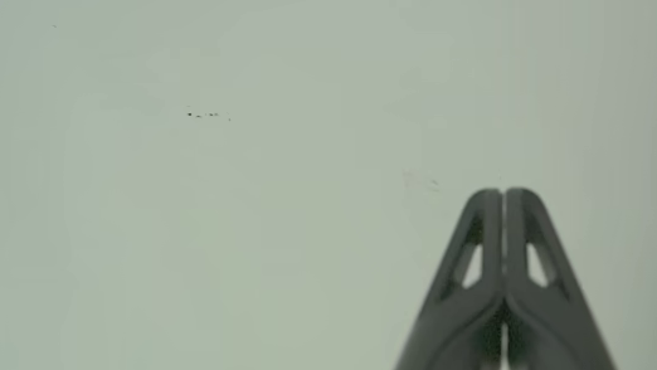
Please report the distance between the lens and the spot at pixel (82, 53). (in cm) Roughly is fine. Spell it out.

seventy-two centimetres

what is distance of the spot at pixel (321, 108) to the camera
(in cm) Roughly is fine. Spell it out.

sixty-nine centimetres

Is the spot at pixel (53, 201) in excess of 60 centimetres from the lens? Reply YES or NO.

YES

